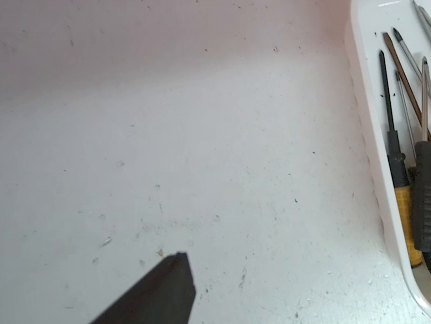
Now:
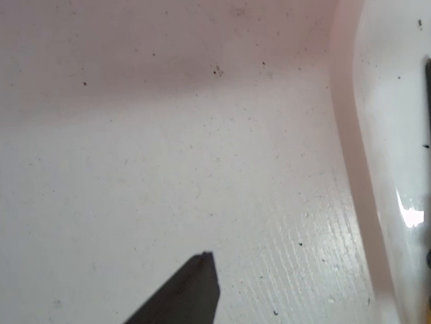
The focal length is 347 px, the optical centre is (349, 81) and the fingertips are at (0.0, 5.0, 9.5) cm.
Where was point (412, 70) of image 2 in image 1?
[373, 56]
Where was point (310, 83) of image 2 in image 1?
[322, 60]
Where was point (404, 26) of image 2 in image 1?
[369, 34]
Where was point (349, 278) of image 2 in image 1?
[341, 176]
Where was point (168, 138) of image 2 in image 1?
[245, 83]
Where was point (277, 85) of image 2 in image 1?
[305, 59]
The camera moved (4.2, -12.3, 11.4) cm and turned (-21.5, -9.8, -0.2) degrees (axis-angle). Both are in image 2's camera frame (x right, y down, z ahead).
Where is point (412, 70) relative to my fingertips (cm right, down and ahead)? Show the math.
In image 1: (373, 56)
Lens distortion: small
With the camera's turn undone = (373, 56) rotated by (21.5, 9.8, 0.2) degrees = (441, -88)
Parallax in y = -88 - 70 = -158 px
Pixels from centre = -88 - 81 = -169 px
Depth = (focal length · move down - pixels from centre · move ahead) / parallax = (347 · (-12.3) - (-169) · 11.4) / (-158) = (-4268.1 - (-1926.6)) / (-158) = -2341.5 / (-158) = 14.8 cm
Right of the camera = (x - centre x) · depth / focal length = (412 - 349) · 14.8 / 347 = 2.7 cm
Down from the camera = (y - centre y) · depth / focal length = (70 - 81) · 14.8 / 347 = -0.5 cm
Offset = (right, down, depth) - fingertips = (2.7, -0.5, 14.8) - (0.0, 5.0, 9.5) = (2.7, -5.5, 5.3) cm
If I closed now, would that point be between the fingertips? no
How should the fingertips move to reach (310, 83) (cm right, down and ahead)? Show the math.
In image 1: (322, 60)
Lens distortion: small
With the camera's turn undone = (322, 60) rotated by (21.5, 9.8, 0.2) degrees = (383, -81)
Parallax in y = -81 - 83 = -164 px
Pixels from centre = -81 - 81 = -162 px
Depth = (focal length · move down - pixels from centre · move ahead) / parallax = (347 · (-12.3) - (-162) · 11.4) / (-164) = (-4268.1 - (-1846.8)) / (-164) = -2421.3 / (-164) = 14.8 cm
Right of the camera = (x - centre x) · depth / focal length = (310 - 349) · 14.8 / 347 = -1.7 cm
Down from the camera = (y - centre y) · depth / focal length = (83 - 81) · 14.8 / 347 = 0.1 cm
Offset = (right, down, depth) - fingertips = (-1.7, 0.1, 14.8) - (0.0, 5.0, 9.5) = (-1.7, -4.9, 5.3) cm
If I closed now, would that point be between the fingertips? no
